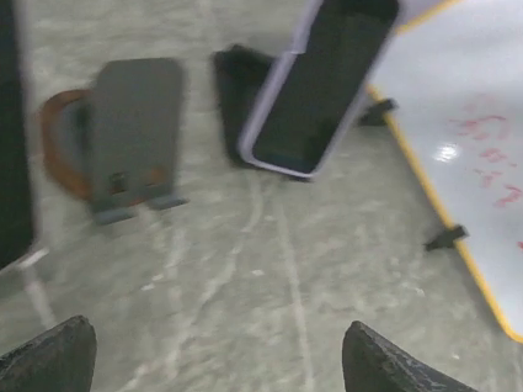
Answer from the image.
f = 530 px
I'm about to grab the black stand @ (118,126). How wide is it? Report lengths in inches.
~3.2 in
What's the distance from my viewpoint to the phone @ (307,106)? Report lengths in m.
~0.401 m
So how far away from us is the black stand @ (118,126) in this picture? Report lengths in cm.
~32.0 cm
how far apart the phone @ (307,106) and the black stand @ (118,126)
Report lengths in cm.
~15.2 cm
